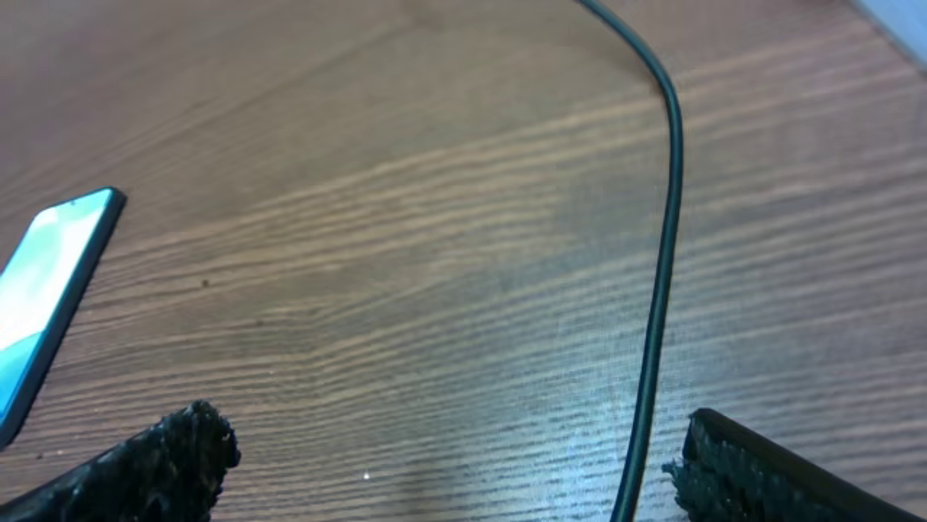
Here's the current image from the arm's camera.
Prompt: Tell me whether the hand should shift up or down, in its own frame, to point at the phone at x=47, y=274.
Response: down

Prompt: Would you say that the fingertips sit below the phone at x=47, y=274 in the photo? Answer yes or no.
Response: yes

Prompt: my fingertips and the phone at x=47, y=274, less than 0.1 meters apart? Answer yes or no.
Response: no

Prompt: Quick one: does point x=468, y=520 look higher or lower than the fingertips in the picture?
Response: lower

